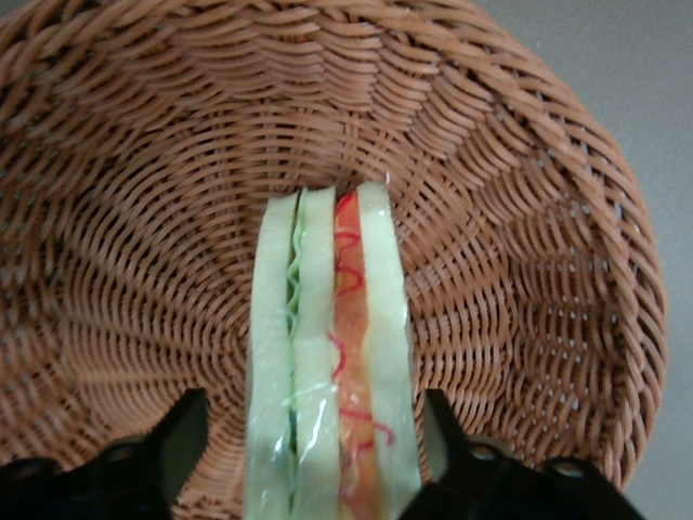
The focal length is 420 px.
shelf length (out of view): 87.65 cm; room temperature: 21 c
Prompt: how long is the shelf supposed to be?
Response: 87.65 cm

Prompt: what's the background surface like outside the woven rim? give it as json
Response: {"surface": "plain, smooth-looking", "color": "gray"}

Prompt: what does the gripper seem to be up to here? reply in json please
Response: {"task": "picking up a wrapped sandwich from a basket or placing it in one"}

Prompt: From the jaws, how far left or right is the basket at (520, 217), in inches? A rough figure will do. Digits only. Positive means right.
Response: +3

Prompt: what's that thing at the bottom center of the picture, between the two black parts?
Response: It's a sandwich, seemingly in clear wrapping, with green and orange-red fillings.

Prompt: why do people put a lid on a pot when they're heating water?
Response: A lid keeps the heat in so the water boils faster.

